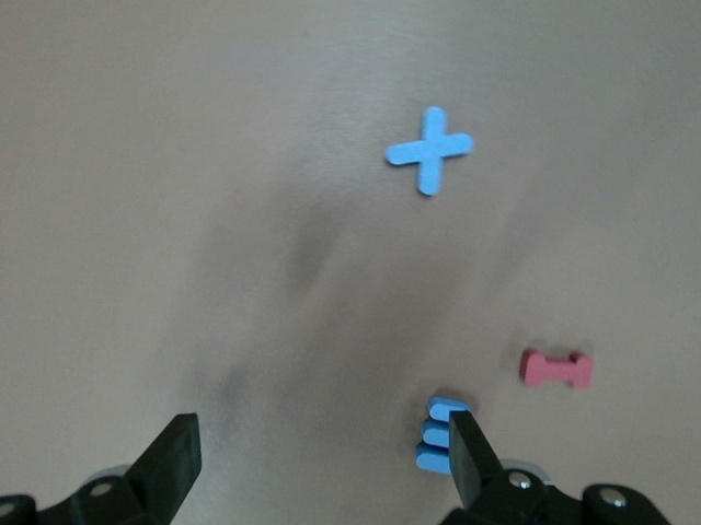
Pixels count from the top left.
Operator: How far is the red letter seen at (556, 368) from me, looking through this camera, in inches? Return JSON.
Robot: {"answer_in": 8.0}
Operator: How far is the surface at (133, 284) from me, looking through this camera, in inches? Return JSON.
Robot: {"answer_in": 8.0}
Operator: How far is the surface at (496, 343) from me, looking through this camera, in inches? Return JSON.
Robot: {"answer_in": 8.2}
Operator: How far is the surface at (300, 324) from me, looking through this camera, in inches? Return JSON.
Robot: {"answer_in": 8.1}
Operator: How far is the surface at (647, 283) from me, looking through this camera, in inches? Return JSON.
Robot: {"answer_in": 7.9}
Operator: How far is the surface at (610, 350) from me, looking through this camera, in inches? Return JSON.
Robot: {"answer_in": 8.1}
